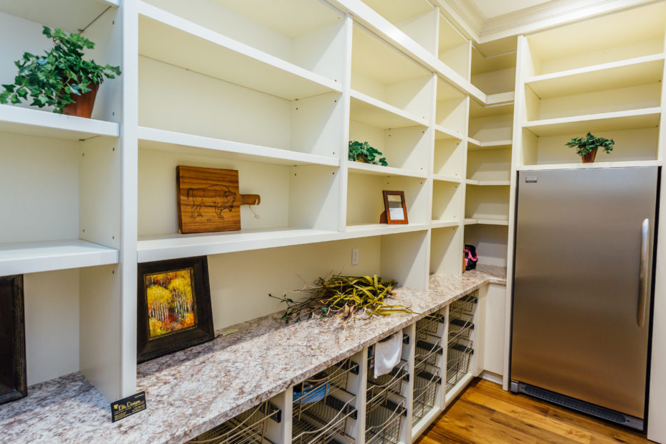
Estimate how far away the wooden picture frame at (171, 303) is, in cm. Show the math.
Endpoints: (176, 259), (176, 352)
Actual span ≈ 33.8 cm
Apparent span = 352 - 259 = 93 px
Focal length ≈ 380 px
Distance from the camera = focal length * actual span / apparent span = 380 * 33.8 / 93 = 138.1 cm
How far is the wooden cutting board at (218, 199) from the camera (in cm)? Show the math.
Endpoints: (176, 199), (260, 199)
Actual span ≈ 34.0 cm
Apparent span = 260 - 176 = 84 px
Distance from the camera = focal length * actual span / apparent span = 380 * 34.0 / 84 = 153.8 cm
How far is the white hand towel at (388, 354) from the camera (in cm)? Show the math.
Endpoints: (401, 330), (374, 378)
Actual span ≈ 25.9 cm
Apparent span = sqrt((401 - 374)^2 + (378 - 330)^2) = 55 px
Distance from the camera = focal length * actual span / apparent span = 380 * 25.9 / 55 = 178.9 cm
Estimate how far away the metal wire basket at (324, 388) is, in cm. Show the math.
Endpoints: (293, 401), (358, 367)
Actual span ≈ 30.2 cm
Apparent span = sqrt((358 - 293)^2 + (401 - 367)^2) = 73 px
Distance from the camera = focal length * actual span / apparent span = 380 * 30.2 / 73 = 157.2 cm
